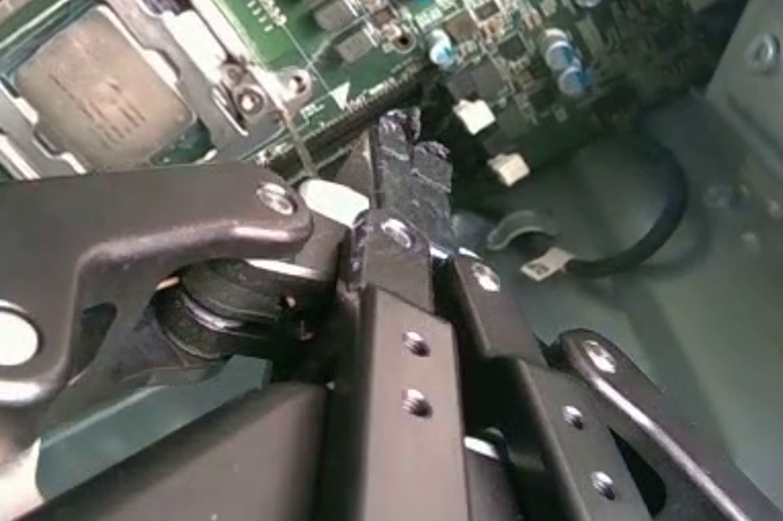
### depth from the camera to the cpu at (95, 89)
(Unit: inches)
9.0 inches

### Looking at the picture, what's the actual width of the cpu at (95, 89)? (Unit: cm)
4.4 centimetres

